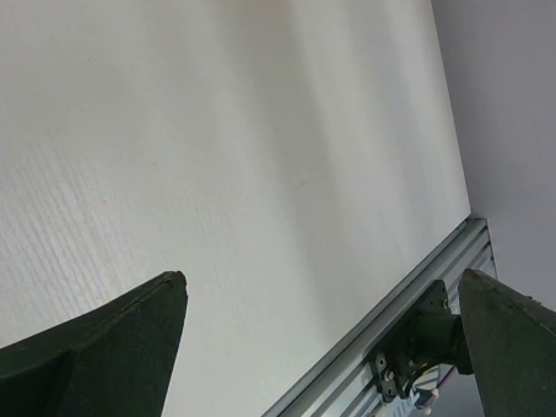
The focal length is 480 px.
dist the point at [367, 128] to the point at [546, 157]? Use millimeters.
350mm

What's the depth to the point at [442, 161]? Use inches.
27.8in

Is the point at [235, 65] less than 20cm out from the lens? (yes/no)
no

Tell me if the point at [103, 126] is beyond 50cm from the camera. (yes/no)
no

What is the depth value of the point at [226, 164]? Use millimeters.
406mm

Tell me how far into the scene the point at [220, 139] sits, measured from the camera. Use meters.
0.403m

